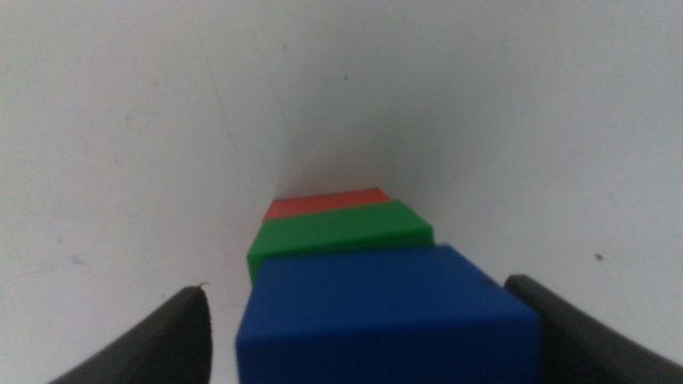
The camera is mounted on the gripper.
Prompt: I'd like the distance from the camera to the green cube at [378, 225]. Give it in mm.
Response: 154

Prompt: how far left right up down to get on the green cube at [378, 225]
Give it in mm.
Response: right 7, up 4

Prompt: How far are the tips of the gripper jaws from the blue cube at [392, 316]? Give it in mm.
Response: 25

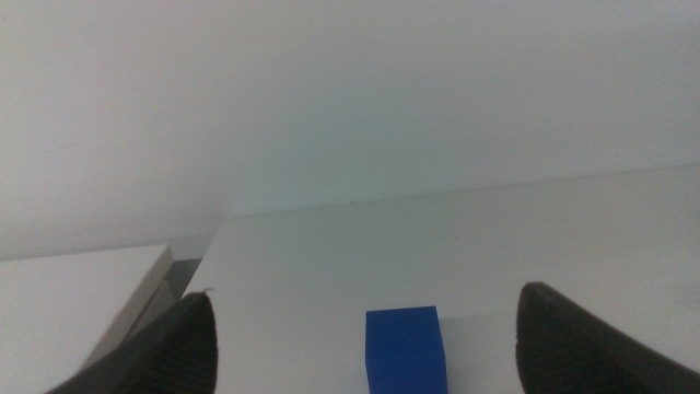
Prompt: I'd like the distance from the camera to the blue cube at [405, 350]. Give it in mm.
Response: 316

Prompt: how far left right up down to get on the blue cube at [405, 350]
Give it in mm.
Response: right 31, down 137

